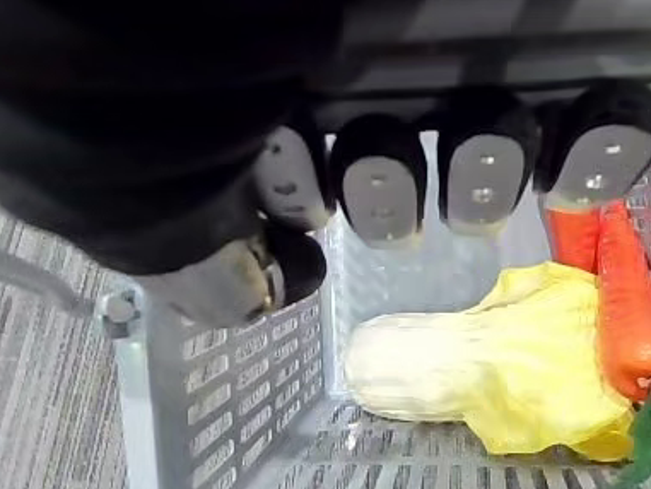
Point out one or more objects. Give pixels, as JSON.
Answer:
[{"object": "pale napa cabbage", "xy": [484, 366]}, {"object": "carrot", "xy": [631, 308]}]

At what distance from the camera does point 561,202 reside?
0.09 meters

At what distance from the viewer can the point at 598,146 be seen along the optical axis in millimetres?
79

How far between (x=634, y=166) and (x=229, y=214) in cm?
6.7

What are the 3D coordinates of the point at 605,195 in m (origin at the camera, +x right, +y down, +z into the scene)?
(0.051, -0.009, 0.090)

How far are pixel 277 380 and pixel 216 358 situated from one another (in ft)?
0.24

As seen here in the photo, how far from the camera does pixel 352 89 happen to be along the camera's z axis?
8.5 cm

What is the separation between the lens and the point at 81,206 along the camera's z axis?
66 mm

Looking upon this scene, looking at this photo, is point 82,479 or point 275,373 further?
point 82,479

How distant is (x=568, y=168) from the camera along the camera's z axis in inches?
3.33

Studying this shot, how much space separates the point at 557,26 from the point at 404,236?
0.05 metres

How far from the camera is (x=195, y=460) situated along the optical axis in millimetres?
233

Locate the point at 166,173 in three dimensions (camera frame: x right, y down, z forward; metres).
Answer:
(-0.019, -0.008, 0.065)

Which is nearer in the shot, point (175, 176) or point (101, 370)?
point (175, 176)

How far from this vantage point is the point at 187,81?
59 millimetres

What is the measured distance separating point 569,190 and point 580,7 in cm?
3.2

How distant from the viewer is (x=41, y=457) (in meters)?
0.67

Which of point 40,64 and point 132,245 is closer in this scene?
point 40,64
